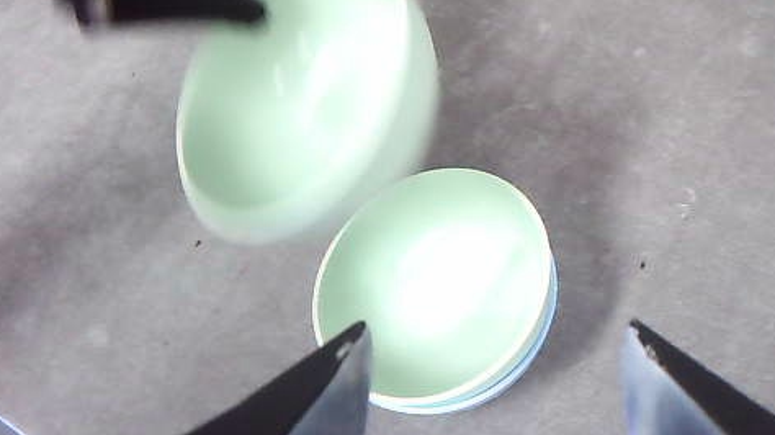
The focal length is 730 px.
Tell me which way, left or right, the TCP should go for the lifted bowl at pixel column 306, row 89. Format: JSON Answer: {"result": "left"}
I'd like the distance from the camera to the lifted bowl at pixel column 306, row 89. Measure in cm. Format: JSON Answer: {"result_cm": 46.4}
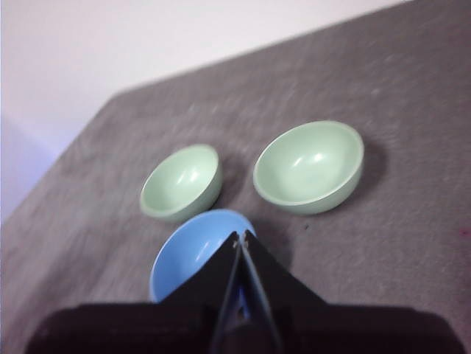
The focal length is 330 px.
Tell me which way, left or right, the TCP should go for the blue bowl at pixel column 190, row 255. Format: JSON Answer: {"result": "left"}
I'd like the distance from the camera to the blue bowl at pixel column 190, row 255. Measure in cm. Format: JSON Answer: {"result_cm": 42.9}
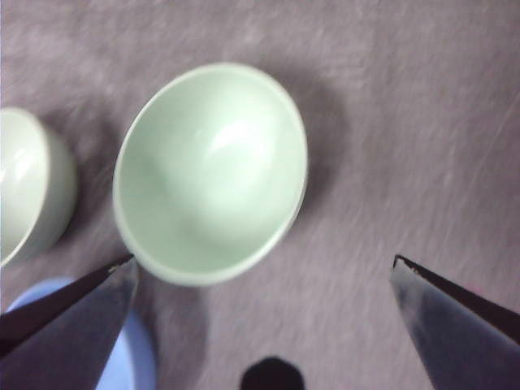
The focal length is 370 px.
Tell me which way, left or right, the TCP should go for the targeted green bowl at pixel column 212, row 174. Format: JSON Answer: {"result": "left"}
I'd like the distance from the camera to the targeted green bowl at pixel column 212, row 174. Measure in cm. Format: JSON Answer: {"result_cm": 28.6}
